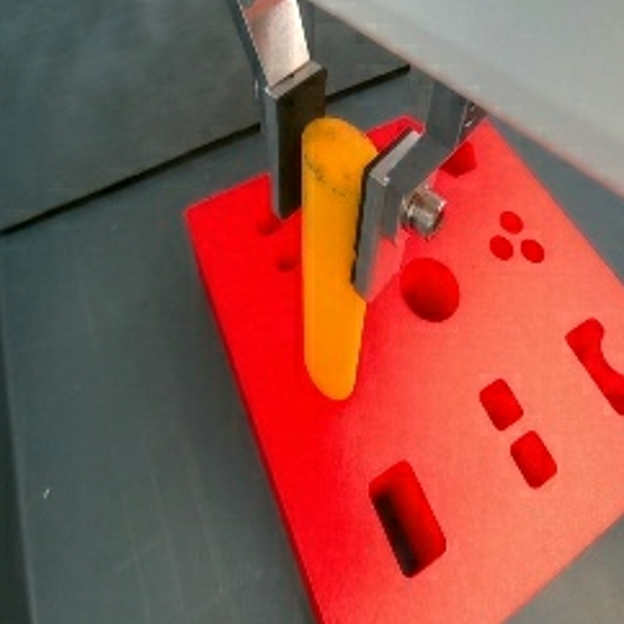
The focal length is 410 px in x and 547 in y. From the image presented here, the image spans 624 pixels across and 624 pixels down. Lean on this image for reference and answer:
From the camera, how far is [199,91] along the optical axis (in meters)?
0.339

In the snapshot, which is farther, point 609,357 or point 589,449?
point 609,357

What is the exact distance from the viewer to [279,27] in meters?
0.121

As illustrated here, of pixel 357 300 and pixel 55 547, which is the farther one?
pixel 55 547

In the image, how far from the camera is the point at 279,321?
0.748 ft

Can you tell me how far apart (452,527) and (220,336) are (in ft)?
0.555

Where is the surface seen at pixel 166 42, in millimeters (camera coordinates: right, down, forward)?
(-117, -162, 321)

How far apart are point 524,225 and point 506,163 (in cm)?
4.4

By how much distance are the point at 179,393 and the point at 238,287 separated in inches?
2.77

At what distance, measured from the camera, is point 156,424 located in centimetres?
25.1

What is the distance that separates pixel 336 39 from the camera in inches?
14.61

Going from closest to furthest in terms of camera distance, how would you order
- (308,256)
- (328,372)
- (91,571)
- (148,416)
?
(308,256) < (328,372) < (91,571) < (148,416)

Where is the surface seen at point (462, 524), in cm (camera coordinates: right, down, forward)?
(7.0, 7.4, 18.7)

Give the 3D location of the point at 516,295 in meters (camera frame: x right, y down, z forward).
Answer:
(0.123, -0.008, 0.242)

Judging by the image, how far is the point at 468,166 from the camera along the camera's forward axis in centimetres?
29.6

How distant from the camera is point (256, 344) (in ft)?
0.725

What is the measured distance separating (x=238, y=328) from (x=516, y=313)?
162mm

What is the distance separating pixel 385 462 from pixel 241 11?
0.511 ft

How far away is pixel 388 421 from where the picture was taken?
0.676ft

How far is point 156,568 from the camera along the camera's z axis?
0.217 m

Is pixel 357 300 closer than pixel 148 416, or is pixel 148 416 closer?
pixel 357 300

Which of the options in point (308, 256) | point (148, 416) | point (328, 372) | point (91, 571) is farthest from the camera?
point (148, 416)

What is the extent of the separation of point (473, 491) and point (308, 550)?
82 mm
